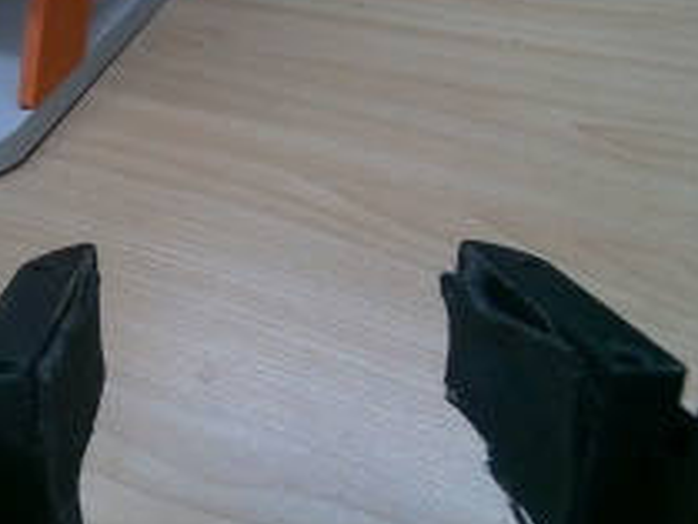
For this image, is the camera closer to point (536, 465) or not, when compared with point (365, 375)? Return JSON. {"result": true}
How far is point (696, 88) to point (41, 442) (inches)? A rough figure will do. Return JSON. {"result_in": 11}
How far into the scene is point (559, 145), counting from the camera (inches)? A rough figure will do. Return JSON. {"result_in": 11}
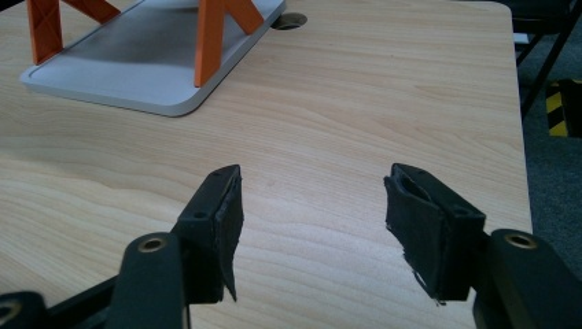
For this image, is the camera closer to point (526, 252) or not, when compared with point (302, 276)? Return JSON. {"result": true}
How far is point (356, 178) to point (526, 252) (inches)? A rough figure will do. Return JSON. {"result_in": 6}
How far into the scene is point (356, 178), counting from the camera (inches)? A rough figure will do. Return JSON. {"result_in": 8}
